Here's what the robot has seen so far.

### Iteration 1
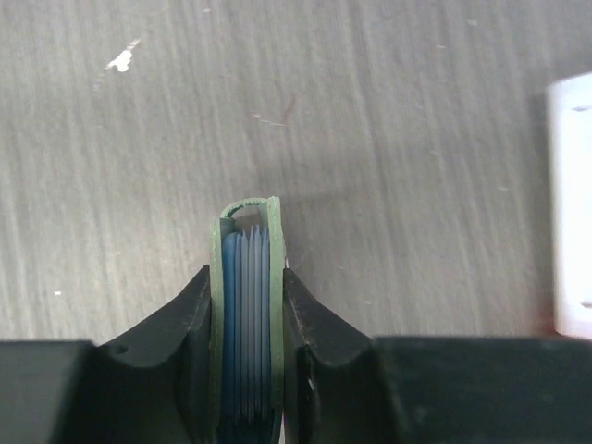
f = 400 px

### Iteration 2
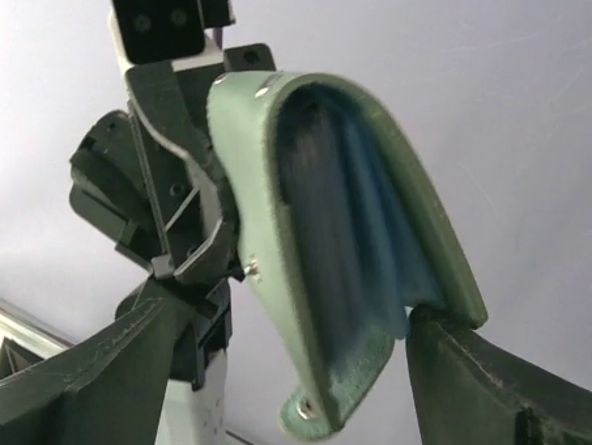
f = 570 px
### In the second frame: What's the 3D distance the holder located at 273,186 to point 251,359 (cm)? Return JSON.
{"value_cm": 66.1}

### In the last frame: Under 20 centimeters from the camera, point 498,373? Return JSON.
{"value": true}

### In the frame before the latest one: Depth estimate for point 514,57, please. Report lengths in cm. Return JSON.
{"value_cm": 23.1}

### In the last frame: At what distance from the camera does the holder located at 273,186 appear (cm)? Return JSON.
{"value_cm": 10.7}

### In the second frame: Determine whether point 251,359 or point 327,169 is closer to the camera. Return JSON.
{"value": "point 327,169"}

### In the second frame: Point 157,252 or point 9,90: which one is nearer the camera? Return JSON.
{"value": "point 157,252"}

